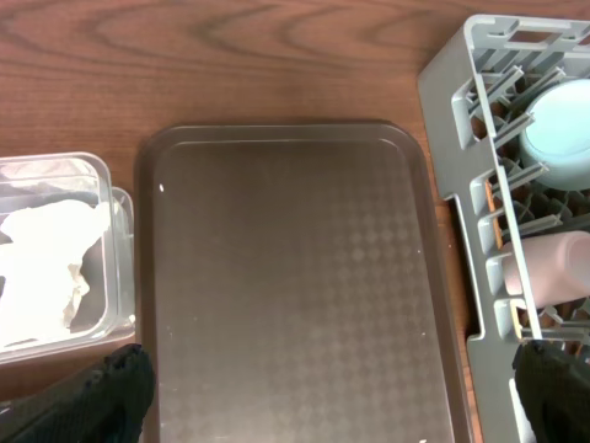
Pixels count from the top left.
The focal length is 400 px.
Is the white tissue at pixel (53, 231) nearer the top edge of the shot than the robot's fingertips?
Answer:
Yes.
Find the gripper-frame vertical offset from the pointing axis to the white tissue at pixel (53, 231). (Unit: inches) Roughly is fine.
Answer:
It's 3 inches down.
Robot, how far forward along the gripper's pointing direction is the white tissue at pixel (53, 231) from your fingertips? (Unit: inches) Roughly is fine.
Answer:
Looks like 9 inches.
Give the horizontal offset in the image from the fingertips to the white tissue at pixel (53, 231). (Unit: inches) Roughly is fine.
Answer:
From here, 9 inches left.
